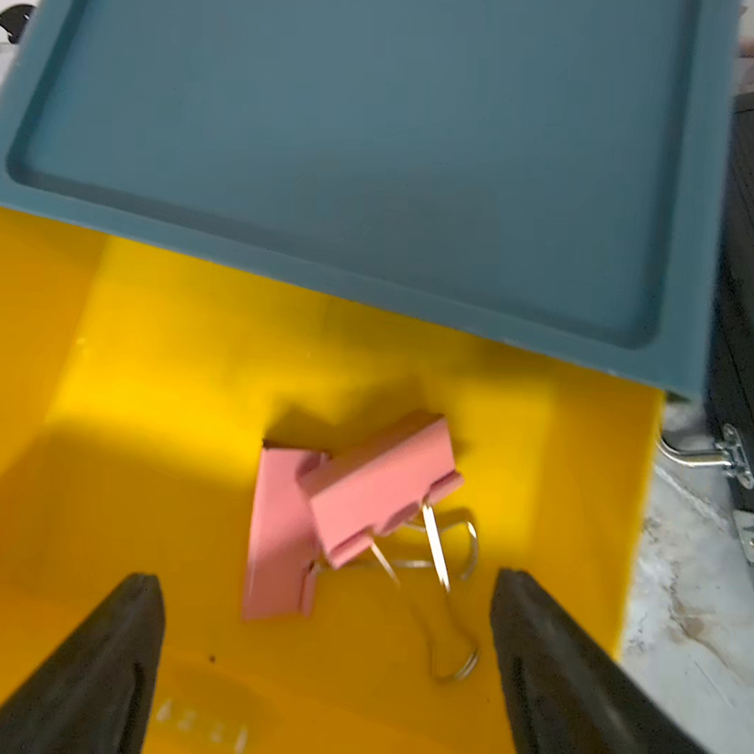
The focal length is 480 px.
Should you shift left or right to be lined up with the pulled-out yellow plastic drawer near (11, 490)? Left, no doubt.
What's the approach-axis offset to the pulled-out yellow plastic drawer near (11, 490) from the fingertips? About 6.3 cm.
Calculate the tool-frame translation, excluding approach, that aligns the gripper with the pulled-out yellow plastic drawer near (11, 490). The gripper should go 11.4 cm left and 3.7 cm down.
